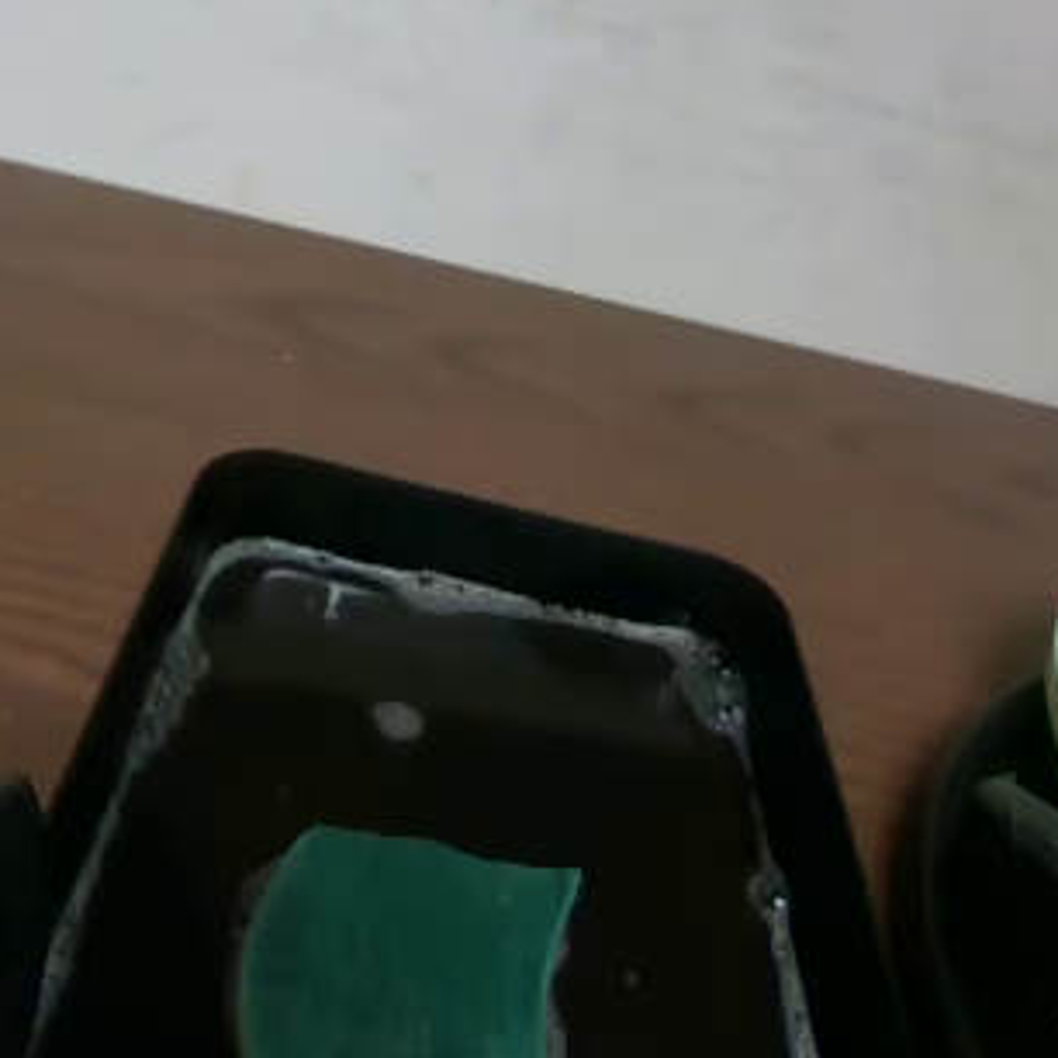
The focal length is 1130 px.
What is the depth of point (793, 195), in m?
0.585
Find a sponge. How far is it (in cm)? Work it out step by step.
Location: (402, 935)
Edges: (242, 937), (547, 980)
Size in the image = sqrt((547 - 242)**2 + (980 - 937)**2) = 308 px
Actual size ~ 7.0 cm
Distance from the camera = focal length * actual size / size in the image = 1130 * 7.0 / 308 = 25.7 cm
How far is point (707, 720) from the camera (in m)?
0.345
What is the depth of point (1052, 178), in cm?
59.0
